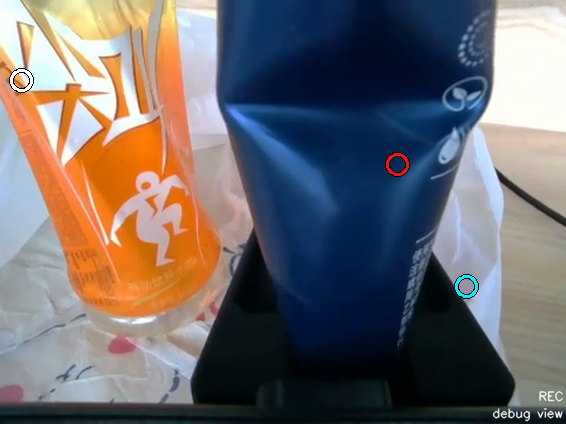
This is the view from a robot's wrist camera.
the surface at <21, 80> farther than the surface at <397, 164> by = 0.07 metres
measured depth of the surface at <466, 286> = 0.16 metres
